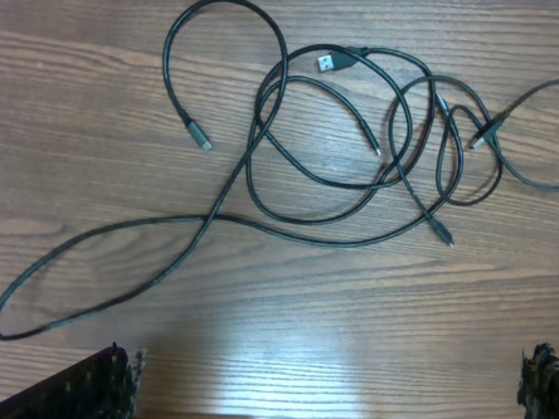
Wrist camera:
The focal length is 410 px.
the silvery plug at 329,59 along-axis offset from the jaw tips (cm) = 33
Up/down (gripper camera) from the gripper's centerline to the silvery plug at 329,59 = up
